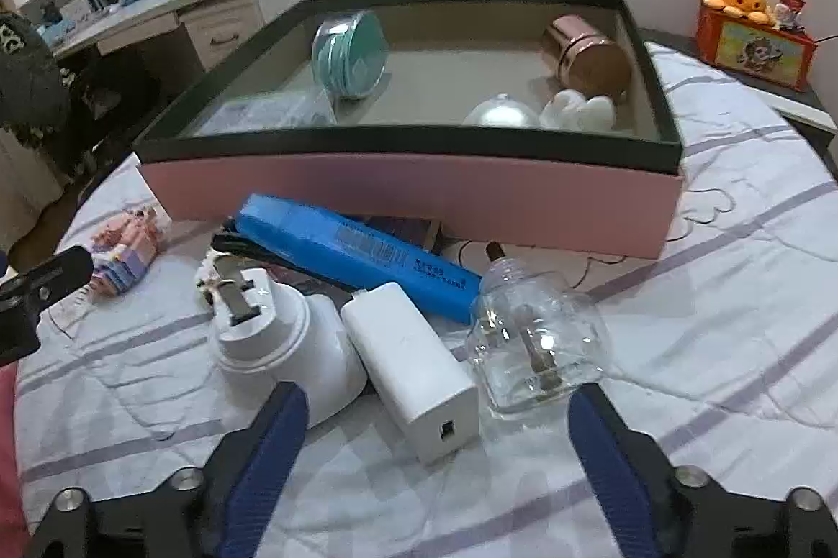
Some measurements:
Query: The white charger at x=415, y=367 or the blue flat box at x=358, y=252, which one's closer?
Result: The white charger.
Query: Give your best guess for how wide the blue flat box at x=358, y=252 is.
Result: 2.4 centimeters.
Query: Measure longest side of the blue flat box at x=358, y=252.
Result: 9.9 centimeters.
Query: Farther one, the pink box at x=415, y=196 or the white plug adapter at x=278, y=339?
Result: The pink box.
